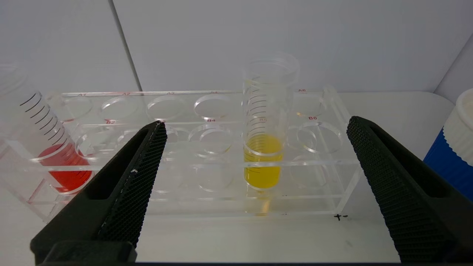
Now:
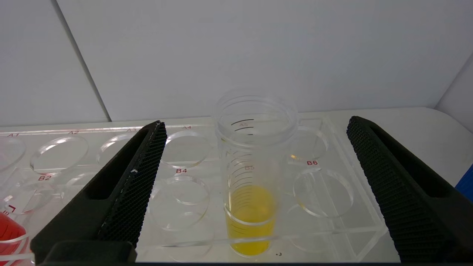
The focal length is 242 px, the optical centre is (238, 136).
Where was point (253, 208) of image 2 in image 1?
[265, 149]
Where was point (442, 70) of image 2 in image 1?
[439, 55]
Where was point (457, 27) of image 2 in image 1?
[452, 16]
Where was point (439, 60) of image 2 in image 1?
[436, 46]
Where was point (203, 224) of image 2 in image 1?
[224, 173]
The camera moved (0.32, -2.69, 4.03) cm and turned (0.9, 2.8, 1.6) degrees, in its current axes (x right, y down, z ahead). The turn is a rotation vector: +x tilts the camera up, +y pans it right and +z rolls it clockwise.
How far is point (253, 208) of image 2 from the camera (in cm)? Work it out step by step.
Match in image 1: (265, 149)
Lens distortion: small
Corrected for the turn = (265, 149) rotated by (-0.9, -2.8, -1.6) degrees = (254, 152)
Parallax in y = 152 - 208 = -56 px
Pixels from centre = 152 - 136 = 16 px
Depth = (focal length × move down - pixels from centre × move ahead) / parallax = (242 × (-2.69) - 16 × 4.03) / (-56) = (-650.98 - 64.48) / (-56) = -715.46 / (-56) = 12.8 cm
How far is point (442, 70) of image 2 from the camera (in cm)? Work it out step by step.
Match in image 1: (439, 55)
Lens distortion: small
Corrected for the turn = (439, 55) rotated by (-0.9, -2.8, -1.6) degrees = (417, 57)
Parallax in x = 417 - 442 = -25 px
Pixels from centre = 417 - 238 = 179 px
Depth = (focal length × move right - pixels from centre × move ahead) / parallax = (242 × 0.32 - 179 × 4.03) / (-25) = (77.44 - 721.37) / (-25) = -643.93 / (-25) = 25.8 cm
